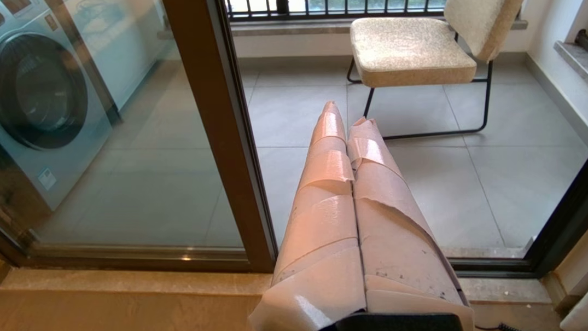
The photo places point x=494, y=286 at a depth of 1.194 metres.
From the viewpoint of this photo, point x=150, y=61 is 0.770 metres away.
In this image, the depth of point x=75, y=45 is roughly 0.757 metres.
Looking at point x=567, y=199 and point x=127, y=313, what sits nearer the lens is point x=567, y=199.
